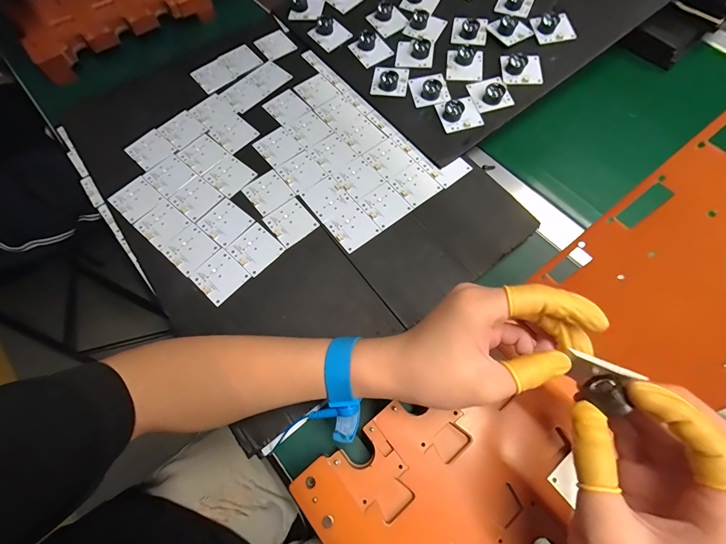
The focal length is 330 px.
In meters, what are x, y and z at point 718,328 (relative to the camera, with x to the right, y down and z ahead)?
(0.230, 0.037, 0.214)

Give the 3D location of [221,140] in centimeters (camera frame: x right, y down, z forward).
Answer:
(-16.9, -15.8, 39.6)

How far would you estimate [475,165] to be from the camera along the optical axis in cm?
38.8

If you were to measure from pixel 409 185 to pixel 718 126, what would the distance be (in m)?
0.24

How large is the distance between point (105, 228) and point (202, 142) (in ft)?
0.95

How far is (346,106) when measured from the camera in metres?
0.41

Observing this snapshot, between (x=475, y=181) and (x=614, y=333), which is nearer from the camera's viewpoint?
(x=614, y=333)

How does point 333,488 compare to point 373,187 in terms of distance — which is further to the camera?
point 373,187

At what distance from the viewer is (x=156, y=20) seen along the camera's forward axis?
46.6cm

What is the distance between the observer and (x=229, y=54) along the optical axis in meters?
0.45

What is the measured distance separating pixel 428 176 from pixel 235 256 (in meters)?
0.23

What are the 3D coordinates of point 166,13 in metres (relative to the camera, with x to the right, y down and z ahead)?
(-0.282, -0.372, 0.474)

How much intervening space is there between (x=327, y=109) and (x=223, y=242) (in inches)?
8.26

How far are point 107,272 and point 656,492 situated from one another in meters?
0.81

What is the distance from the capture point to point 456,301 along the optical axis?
21.2 centimetres

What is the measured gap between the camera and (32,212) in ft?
1.58

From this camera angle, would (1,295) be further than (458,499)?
Yes

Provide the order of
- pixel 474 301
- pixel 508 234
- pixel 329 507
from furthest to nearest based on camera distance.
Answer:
pixel 508 234
pixel 329 507
pixel 474 301

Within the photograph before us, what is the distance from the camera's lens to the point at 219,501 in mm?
412

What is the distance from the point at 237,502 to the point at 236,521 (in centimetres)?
2.1

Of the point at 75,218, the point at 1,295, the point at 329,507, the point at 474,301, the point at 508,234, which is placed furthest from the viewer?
the point at 1,295

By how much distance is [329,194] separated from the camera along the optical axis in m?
0.37

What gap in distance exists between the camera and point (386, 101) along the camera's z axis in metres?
0.41
